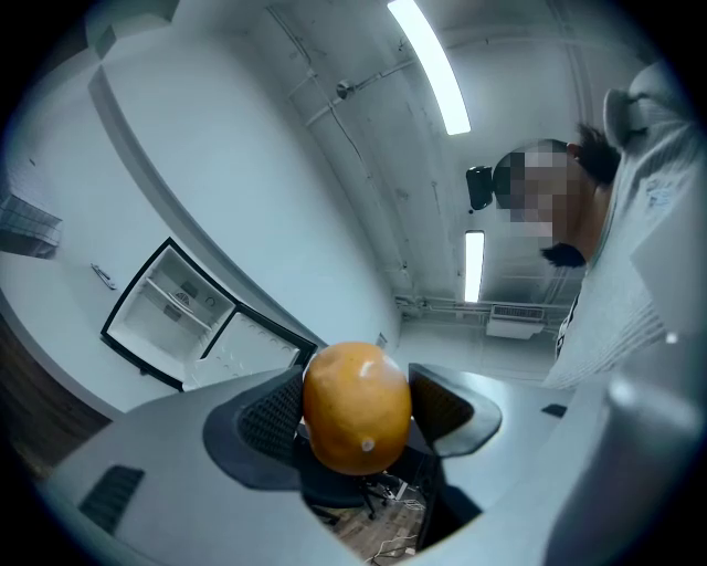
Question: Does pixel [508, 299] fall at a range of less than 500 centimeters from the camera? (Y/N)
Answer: Y

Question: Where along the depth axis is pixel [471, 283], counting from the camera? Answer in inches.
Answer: 74.6 inches

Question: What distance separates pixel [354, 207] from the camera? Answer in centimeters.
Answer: 218.9 centimeters

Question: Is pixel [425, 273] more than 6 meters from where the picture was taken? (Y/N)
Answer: N

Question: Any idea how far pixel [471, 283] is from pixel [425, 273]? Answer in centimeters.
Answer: 93.6 centimeters

